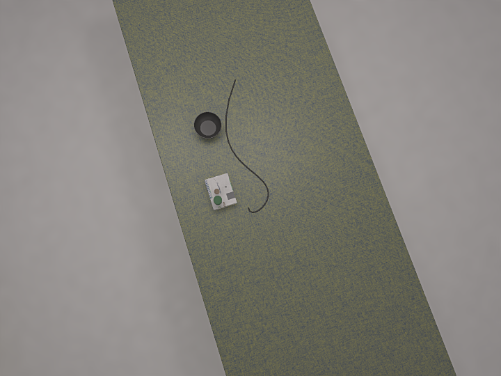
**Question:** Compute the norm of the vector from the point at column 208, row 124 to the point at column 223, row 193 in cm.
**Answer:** 25.2

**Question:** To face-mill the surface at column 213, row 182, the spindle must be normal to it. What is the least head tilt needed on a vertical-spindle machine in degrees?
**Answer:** 0

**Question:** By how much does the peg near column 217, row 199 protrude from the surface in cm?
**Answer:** 2.9

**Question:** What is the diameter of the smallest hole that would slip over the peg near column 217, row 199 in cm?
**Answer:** 2.8

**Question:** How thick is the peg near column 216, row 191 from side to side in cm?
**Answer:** 1.8

